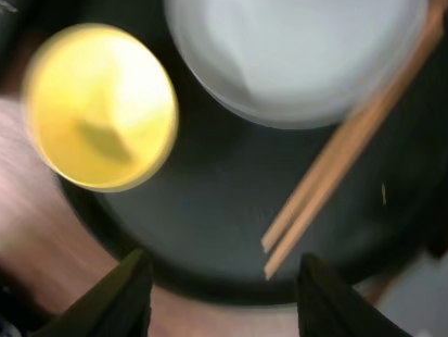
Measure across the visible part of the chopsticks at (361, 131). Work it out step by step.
Actual span ≈ 2.5 cm
Edges: (346, 120), (371, 138)
Apparent span = √((371 − 346)² + (138 − 120)²) = 31 px
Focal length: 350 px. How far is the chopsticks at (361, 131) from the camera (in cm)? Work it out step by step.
Distance = focal length × actual span / apparent span = 350 × 2.5 / 31 = 28.2 cm
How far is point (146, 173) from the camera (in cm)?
31.6
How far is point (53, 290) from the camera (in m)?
0.346
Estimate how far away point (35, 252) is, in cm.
34.7
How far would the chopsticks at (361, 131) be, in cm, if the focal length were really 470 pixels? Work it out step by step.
Distance = focal length × actual span / apparent span = 470 × 2.5 / 31 = 37.9 cm
